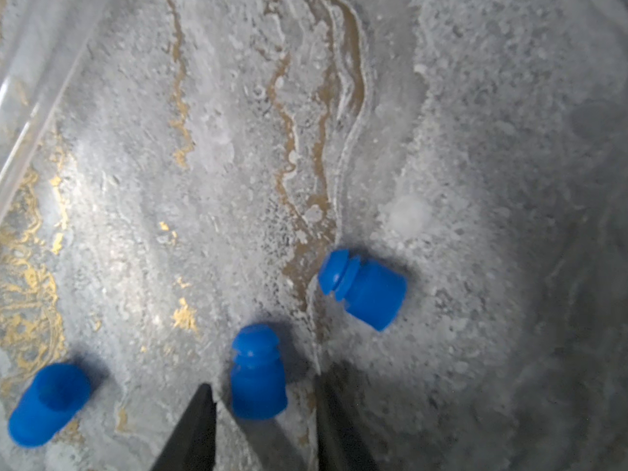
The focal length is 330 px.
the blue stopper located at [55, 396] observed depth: 9cm
